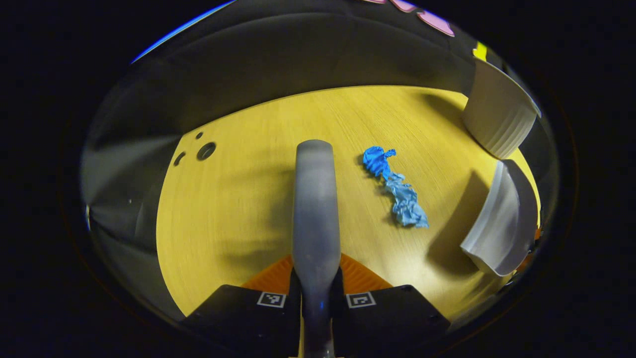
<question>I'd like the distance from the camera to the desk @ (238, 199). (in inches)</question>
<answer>It's about 8.0 in away.</answer>
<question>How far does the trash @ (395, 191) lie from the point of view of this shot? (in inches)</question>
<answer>Maybe 7.0 in.</answer>
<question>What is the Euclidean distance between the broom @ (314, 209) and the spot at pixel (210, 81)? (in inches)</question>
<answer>About 13.8 in, straight-line.</answer>
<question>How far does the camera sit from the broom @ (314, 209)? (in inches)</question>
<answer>Its depth is about 4.4 in.</answer>
